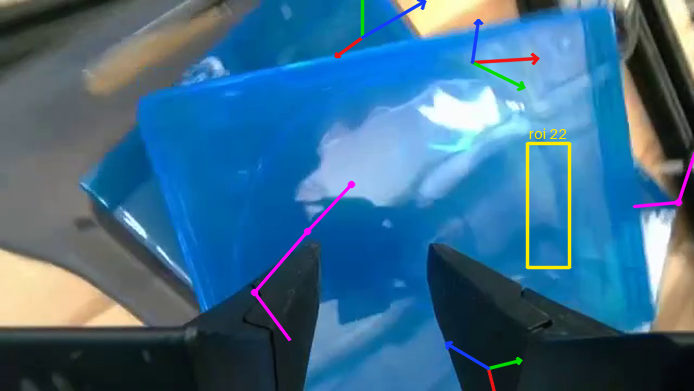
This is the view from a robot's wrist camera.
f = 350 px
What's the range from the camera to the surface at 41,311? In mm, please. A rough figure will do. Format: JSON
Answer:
{"answer_mm": 135}
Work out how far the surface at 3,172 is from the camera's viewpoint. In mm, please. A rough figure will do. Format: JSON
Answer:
{"answer_mm": 133}
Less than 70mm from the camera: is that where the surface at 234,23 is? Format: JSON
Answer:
{"answer": false}
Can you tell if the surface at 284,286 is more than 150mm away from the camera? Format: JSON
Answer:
{"answer": false}
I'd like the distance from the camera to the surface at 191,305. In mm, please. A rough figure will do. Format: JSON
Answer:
{"answer_mm": 159}
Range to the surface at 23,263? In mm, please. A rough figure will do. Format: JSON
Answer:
{"answer_mm": 134}
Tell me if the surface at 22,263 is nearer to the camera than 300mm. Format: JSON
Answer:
{"answer": true}
